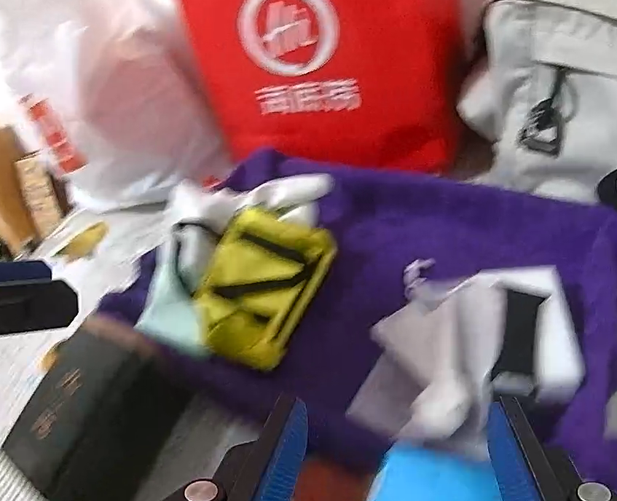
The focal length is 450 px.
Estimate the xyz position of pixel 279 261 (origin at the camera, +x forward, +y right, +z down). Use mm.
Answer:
(310, -20, 7)

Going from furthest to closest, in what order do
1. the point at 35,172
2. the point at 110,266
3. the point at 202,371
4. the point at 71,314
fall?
1. the point at 35,172
2. the point at 110,266
3. the point at 202,371
4. the point at 71,314

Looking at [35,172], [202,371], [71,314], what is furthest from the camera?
[35,172]

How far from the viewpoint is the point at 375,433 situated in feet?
0.650

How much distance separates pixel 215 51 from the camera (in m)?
0.384

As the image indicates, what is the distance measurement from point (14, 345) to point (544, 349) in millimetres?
479

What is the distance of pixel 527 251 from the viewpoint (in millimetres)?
287

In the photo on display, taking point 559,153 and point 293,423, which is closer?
point 293,423

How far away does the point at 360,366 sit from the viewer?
0.263 m

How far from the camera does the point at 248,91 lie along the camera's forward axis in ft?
1.309

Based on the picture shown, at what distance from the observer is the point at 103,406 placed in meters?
0.225

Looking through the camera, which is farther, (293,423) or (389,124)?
(389,124)

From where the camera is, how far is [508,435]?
3.57 inches

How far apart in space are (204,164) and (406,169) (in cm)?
22.1

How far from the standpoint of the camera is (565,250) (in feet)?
0.879

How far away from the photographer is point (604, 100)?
0.764 ft

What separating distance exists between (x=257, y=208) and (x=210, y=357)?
107 millimetres

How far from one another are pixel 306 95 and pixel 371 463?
295 mm

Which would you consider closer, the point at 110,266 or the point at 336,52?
the point at 336,52

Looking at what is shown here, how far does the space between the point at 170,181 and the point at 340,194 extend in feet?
0.638

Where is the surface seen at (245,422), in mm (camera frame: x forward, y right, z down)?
(260, -41, 104)

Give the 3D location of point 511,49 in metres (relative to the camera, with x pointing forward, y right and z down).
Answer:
(0.276, 0.137, -0.149)

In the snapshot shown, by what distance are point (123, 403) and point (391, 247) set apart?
0.217 metres
